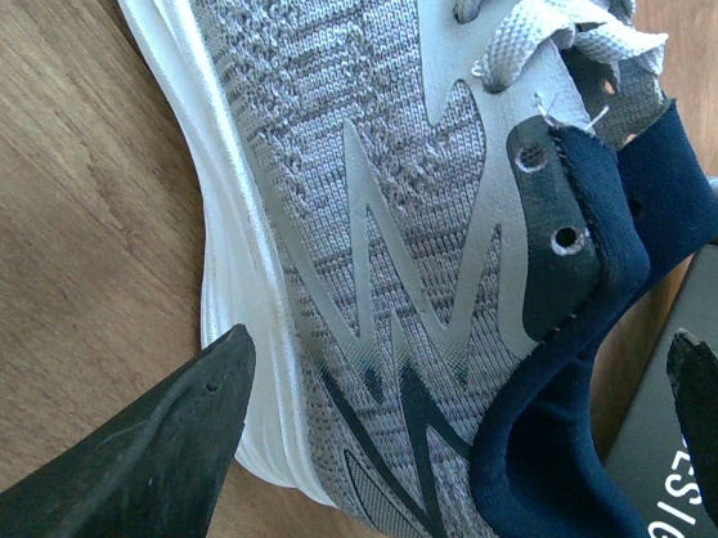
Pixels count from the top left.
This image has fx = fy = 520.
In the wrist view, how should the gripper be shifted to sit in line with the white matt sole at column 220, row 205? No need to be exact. 6 cm to the left, then 1 cm up
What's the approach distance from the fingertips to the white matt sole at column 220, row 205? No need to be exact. 4 cm
